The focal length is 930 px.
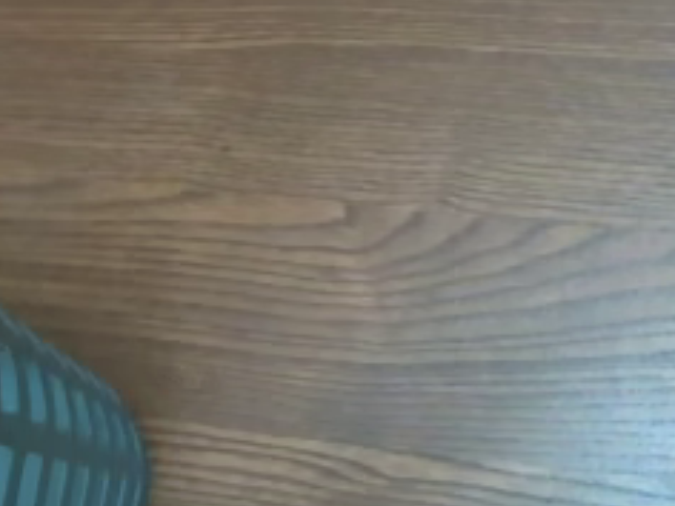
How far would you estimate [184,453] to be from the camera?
0.46 m

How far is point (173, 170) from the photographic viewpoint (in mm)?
512

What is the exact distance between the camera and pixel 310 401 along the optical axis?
1.507ft

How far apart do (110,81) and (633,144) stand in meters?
0.28

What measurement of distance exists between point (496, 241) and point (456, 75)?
9.3 cm

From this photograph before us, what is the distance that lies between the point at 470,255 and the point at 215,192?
140 millimetres

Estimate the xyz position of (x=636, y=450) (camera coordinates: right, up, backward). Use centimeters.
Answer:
(14.0, -9.3, -42.4)

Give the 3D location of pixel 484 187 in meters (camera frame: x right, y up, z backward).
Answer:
(0.075, 0.032, -0.476)

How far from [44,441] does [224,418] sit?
16.1cm

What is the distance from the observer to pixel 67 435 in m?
0.33

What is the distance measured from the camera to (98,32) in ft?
1.79

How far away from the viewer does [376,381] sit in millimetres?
456

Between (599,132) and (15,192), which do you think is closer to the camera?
(599,132)

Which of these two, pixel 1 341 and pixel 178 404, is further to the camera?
pixel 178 404

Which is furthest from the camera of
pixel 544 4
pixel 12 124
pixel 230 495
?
pixel 12 124

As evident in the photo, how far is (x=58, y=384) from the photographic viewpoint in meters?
0.33

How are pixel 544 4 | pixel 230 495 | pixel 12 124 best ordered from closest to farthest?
pixel 230 495 → pixel 544 4 → pixel 12 124

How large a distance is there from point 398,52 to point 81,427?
26.6 centimetres

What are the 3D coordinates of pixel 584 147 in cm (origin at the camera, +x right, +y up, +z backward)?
(12.5, 5.2, -47.2)

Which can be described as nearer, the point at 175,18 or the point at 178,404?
the point at 178,404

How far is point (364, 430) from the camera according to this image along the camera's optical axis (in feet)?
1.48

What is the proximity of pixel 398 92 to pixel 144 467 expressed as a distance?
9.15 inches

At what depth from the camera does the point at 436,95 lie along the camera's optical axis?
0.50 metres
